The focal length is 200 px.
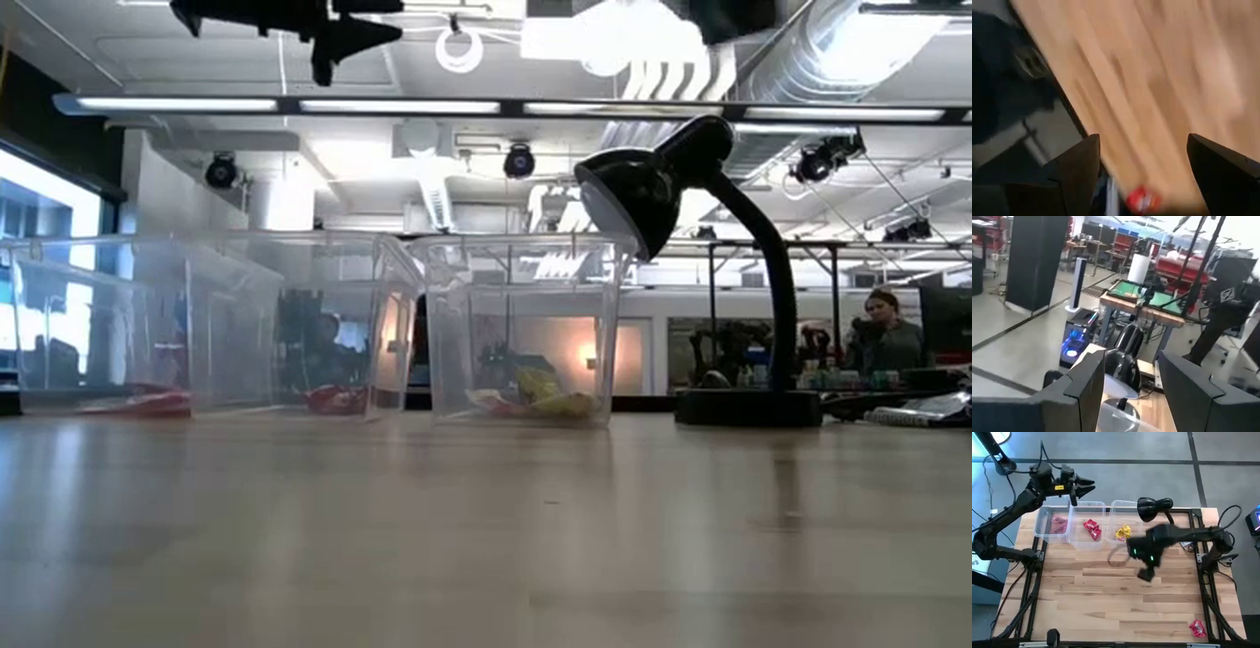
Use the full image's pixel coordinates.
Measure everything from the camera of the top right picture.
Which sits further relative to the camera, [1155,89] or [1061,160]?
[1155,89]

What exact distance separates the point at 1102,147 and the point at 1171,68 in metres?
0.241

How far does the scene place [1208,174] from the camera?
81 millimetres

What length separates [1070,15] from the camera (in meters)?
0.358

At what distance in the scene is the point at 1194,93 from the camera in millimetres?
316

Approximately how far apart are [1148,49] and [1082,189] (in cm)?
28.4

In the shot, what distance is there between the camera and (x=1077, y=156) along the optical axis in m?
0.076

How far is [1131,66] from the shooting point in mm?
345

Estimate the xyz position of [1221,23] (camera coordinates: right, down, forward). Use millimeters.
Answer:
(148, -118, 262)

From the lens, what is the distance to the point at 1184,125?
34.5cm

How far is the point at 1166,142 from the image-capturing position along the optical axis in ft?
1.234

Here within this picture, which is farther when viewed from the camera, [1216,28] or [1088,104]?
[1088,104]

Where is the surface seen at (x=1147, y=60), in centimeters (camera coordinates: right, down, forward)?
(5.4, -8.1, 32.8)

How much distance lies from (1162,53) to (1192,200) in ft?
1.015

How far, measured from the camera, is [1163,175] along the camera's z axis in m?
0.409

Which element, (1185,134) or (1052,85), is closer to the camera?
(1185,134)

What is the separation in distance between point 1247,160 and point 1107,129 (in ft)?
1.187

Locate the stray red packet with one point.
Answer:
(1141,198)
